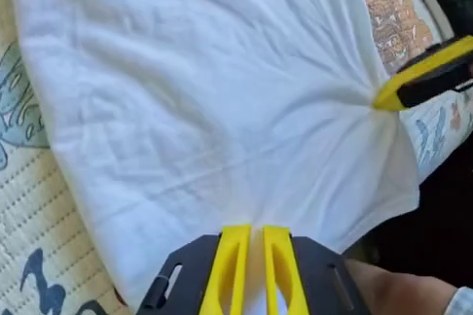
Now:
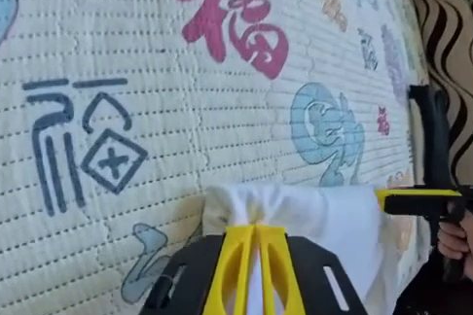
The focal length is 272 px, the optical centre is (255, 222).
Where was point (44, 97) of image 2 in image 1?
moved
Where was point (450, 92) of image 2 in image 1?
out of view
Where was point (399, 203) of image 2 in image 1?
moved
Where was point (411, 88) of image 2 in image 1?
out of view
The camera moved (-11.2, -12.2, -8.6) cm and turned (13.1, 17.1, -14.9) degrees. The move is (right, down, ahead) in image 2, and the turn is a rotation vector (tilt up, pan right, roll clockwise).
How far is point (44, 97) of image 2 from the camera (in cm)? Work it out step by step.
Match in image 1: it moved, so can't triangulate
Estimated depth ≈ 9.8 cm
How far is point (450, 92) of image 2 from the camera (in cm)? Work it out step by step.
Match in image 1: out of view, so can't triangulate
Estimated depth ≈ 62.8 cm
